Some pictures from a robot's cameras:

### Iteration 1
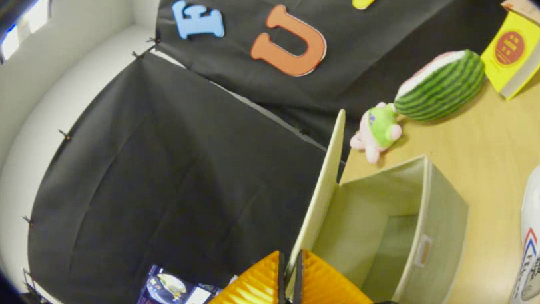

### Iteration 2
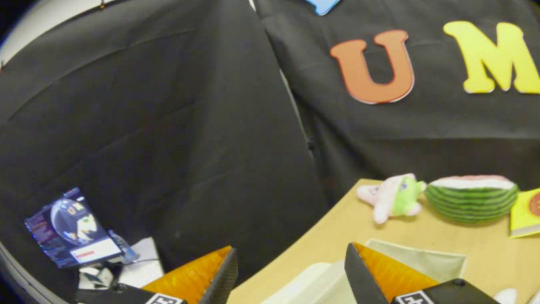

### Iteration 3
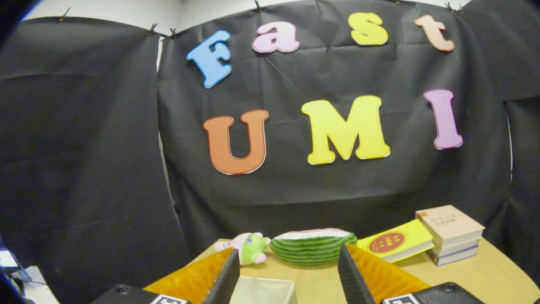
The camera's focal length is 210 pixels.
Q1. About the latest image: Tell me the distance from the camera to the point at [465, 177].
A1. 0.666 m

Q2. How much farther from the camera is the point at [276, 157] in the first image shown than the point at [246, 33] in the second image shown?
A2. 0.237 m

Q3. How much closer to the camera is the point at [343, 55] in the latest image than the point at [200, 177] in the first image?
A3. 0.132 m

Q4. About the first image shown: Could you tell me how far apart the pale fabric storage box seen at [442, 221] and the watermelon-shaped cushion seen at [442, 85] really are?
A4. 0.377 m

